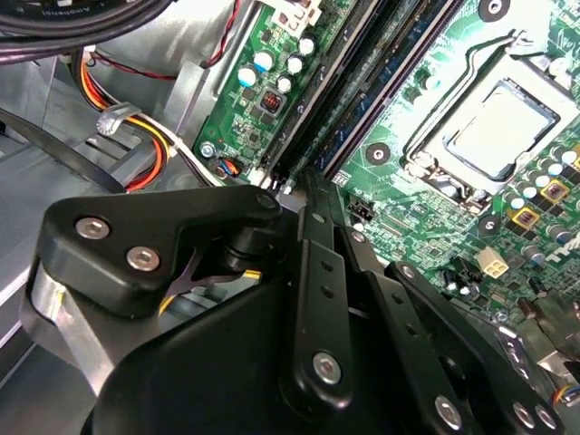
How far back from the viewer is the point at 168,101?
7.16 inches

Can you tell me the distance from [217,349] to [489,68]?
6.16 inches

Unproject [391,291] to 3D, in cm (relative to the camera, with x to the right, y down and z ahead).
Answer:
(2.8, 2.1, 9.8)

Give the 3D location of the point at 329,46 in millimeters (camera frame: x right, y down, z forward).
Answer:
(17, -69, 147)

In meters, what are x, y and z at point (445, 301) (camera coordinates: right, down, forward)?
(0.050, 0.028, 0.114)

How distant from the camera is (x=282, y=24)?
131mm

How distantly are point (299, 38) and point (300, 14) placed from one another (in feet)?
0.055

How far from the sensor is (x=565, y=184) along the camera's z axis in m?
0.178

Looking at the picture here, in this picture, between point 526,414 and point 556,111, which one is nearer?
point 526,414

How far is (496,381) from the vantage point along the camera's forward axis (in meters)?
0.087

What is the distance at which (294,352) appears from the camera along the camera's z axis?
0.212 feet

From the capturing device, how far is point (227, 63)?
0.553 feet

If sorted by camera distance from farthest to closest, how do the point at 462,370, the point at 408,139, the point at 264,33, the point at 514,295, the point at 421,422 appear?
the point at 514,295, the point at 408,139, the point at 264,33, the point at 462,370, the point at 421,422

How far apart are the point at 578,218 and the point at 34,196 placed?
0.245 metres

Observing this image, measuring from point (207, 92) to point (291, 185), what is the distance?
6.1cm

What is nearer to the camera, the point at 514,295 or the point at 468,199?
the point at 468,199

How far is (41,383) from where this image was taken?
16.1 cm

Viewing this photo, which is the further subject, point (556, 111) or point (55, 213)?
point (556, 111)

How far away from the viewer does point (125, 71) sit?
0.178 metres

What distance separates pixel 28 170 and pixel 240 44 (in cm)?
9.9

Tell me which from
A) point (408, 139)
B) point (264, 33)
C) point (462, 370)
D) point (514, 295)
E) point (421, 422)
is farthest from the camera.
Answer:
point (514, 295)

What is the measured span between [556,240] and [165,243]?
0.682 ft

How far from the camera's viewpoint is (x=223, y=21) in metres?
0.163
